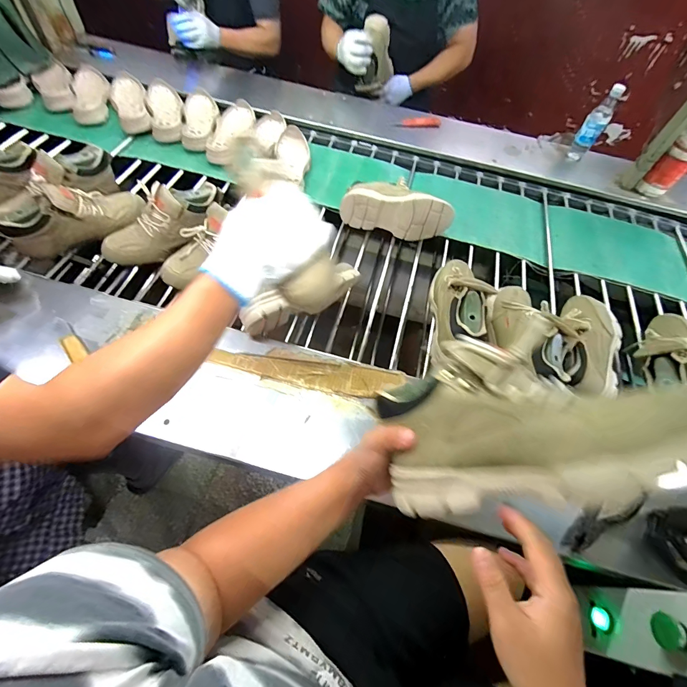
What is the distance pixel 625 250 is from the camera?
1073mm

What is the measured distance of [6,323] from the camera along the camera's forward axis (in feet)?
2.29

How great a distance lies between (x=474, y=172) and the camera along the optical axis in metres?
1.20

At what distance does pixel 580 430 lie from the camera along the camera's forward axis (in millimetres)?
275

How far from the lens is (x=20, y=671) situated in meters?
0.15

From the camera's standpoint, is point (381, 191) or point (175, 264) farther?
point (381, 191)

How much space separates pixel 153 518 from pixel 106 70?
1589mm

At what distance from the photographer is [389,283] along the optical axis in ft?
4.30

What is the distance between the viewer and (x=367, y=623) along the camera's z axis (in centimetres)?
44.0

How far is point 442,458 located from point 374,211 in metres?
0.74

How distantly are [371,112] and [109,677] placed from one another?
5.364ft

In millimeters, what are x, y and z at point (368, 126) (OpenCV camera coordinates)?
(97, -858, 1386)

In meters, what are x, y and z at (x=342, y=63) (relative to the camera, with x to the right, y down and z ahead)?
(-0.003, -1.041, 1.306)

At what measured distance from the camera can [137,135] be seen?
1119mm

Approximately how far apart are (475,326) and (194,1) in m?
1.74

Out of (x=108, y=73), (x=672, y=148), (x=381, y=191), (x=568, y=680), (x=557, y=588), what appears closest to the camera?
(x=568, y=680)

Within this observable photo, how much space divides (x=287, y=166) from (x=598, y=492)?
1.07m

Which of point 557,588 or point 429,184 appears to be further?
point 429,184

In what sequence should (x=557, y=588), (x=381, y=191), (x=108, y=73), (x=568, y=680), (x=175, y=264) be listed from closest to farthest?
(x=568, y=680) < (x=557, y=588) < (x=175, y=264) < (x=381, y=191) < (x=108, y=73)

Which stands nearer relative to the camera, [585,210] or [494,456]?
[494,456]

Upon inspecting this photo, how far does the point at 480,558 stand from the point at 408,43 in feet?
6.29

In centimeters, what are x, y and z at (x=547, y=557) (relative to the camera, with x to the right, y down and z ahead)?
(16.9, 17.7, 29.1)

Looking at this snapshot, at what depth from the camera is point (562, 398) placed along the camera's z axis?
29.1 centimetres
